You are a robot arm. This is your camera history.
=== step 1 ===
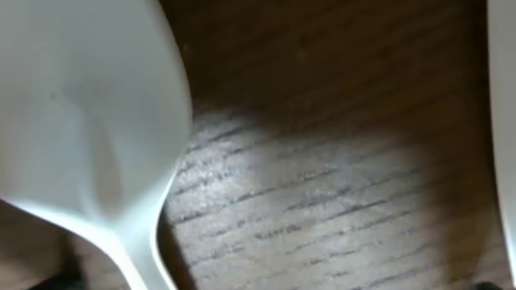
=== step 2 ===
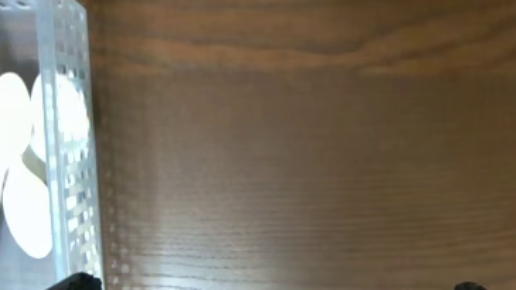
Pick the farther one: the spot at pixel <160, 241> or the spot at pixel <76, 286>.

the spot at pixel <160, 241>

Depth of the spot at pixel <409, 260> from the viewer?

35.0 cm

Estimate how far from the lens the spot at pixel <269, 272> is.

35.0 cm

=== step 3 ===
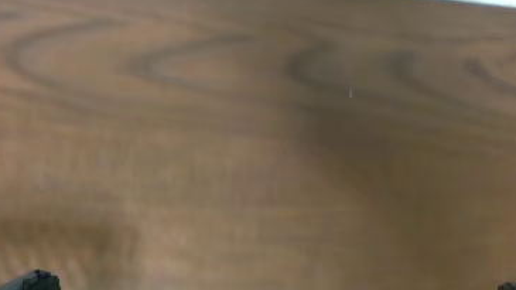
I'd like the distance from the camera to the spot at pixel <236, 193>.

37.0 cm

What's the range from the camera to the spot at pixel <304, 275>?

35.3 cm

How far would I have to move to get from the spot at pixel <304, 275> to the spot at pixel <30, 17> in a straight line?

32.1 cm

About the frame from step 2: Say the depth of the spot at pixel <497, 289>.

35.1 cm

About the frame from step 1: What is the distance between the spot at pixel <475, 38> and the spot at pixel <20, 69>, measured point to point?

6.9 cm

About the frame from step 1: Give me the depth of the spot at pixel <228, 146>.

8.0 cm

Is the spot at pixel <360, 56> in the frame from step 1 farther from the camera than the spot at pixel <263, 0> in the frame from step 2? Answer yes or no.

no

